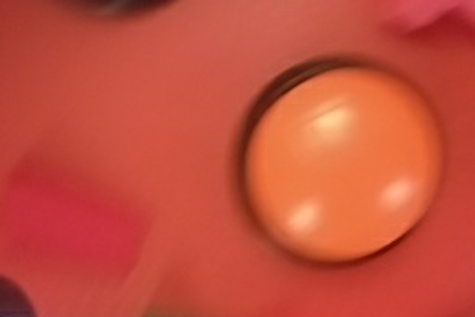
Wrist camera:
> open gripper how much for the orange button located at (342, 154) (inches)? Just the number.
3.2
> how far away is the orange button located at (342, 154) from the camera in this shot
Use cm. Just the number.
24.0
